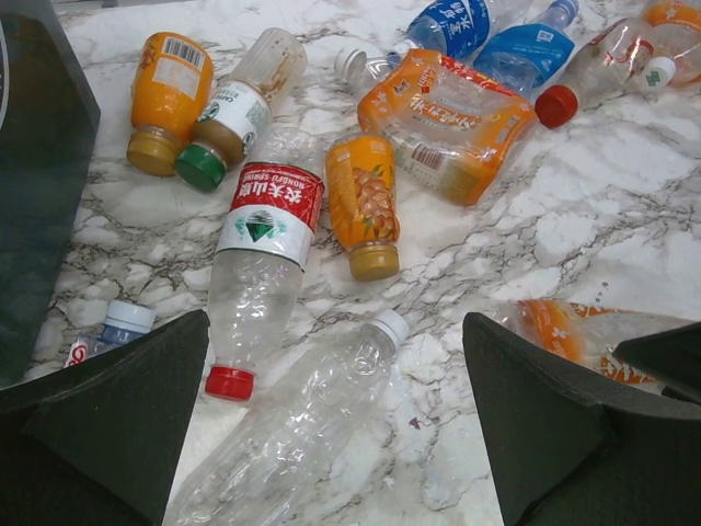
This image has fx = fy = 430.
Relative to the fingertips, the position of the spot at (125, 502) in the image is lower.
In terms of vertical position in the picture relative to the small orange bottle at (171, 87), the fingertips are further down.
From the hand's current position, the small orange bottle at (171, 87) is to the left.
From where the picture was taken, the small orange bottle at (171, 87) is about 14.1 inches away.
